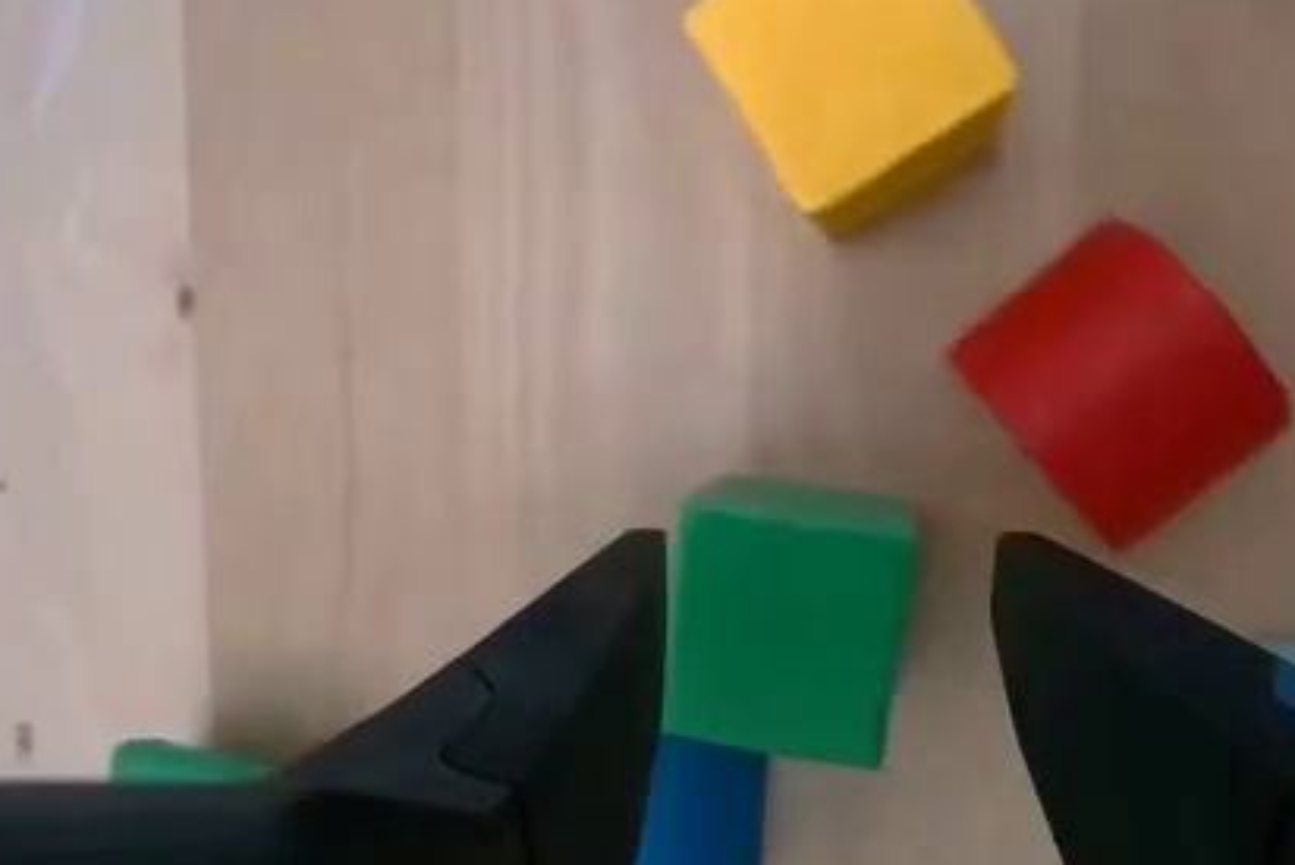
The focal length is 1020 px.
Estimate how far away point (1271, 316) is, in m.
0.142
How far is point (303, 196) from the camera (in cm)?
16.2
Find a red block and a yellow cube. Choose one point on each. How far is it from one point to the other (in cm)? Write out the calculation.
Red block: pixel (1123, 382), depth ≈ 12.6 cm
Yellow cube: pixel (856, 55), depth ≈ 11.9 cm
Difference across the image ≈ 5.1 cm
Depth difference = 12.6 - 11.9 = 0.7 cm
Straight-line distance = √(difference across the image² + depth difference²) = √(5.1² + 0.7²) = 5.1 cm
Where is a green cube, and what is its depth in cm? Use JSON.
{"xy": [790, 621], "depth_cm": 12.4}
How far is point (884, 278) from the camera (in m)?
0.149
